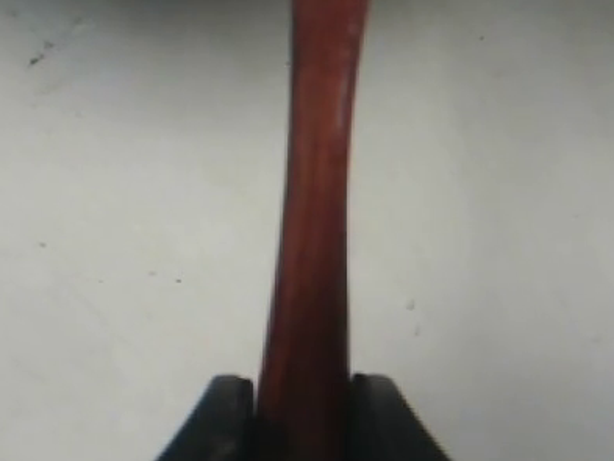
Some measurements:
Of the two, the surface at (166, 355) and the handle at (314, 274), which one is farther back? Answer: surface at (166, 355)
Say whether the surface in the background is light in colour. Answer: Yes, it is light.
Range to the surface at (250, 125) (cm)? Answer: 19.9
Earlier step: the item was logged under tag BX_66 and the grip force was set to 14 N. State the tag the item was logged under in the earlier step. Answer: The item was logged under tag BX_66.
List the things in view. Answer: Reddish-brown handle-like object, two dark gripper fingers, pale speckled surface
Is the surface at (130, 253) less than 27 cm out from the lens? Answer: yes
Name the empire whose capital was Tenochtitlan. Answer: Tenochtitlan was the capital of the Aztec Empire.
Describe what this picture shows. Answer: A long, dark reddish-brown object, possibly a wooden handle, extends up from between two dark gripper fingers over a pale, speckled surface.
